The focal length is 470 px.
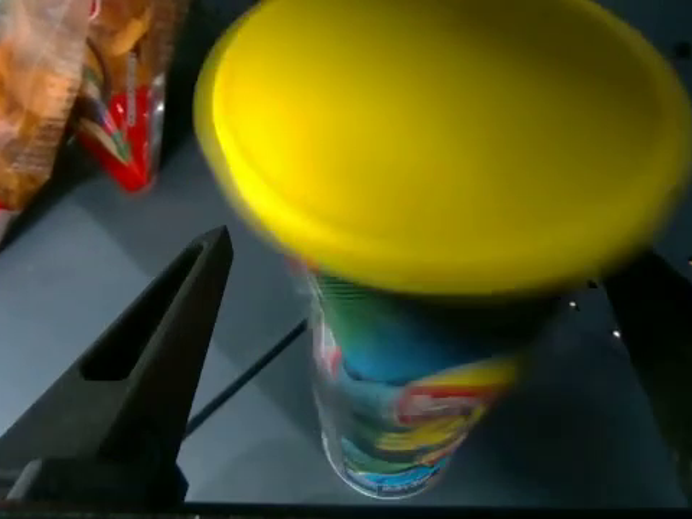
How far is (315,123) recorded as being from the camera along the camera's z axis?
0.064m

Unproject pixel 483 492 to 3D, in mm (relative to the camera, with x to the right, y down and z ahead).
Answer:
(66, 111, 218)

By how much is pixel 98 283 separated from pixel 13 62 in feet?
0.409

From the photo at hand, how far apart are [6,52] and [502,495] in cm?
33.2

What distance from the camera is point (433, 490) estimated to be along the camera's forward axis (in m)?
0.219

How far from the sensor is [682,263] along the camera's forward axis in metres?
0.206

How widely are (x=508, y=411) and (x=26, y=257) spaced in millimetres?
300

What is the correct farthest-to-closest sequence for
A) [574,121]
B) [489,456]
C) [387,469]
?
[489,456] > [387,469] > [574,121]

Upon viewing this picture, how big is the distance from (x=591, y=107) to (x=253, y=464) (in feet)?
0.719

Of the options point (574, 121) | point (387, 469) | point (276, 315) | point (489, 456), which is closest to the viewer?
point (574, 121)

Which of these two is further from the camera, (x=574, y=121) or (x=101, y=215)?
(x=101, y=215)

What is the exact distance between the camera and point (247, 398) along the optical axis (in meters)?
0.247

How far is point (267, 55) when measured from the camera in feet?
0.219

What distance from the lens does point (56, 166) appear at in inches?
13.78

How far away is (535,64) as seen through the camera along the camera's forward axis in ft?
0.205

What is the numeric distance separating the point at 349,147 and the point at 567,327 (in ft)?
0.807

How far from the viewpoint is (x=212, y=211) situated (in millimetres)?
324

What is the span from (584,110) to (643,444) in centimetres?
23.5

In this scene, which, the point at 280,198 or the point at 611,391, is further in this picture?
the point at 611,391

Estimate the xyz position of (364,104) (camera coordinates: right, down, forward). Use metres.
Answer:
(0.002, -0.021, 0.064)

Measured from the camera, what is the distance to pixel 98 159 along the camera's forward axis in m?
0.334

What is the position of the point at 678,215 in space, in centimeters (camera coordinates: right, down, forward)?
(14.6, -1.9, 19.7)

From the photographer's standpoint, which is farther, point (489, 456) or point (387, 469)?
point (489, 456)
